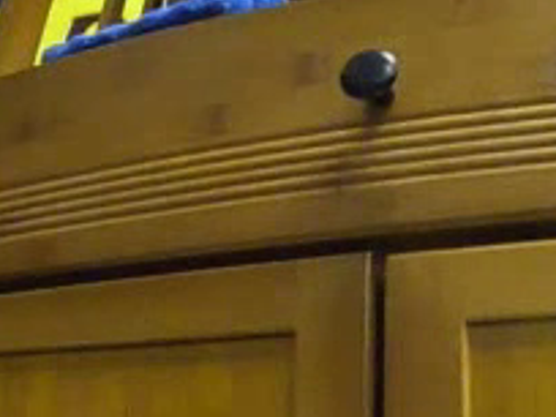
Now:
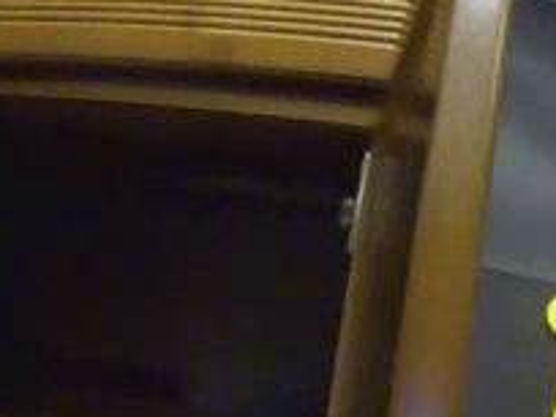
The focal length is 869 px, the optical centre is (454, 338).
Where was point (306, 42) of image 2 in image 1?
out of view
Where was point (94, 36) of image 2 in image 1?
out of view
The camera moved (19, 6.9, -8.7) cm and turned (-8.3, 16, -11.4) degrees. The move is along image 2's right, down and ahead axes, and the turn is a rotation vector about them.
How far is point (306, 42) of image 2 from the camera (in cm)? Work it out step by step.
Same point in image 1: out of view, so can't triangulate
Depth ≈ 42.4 cm
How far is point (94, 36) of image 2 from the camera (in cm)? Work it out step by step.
Same point in image 1: out of view, so can't triangulate
Depth ≈ 42.2 cm
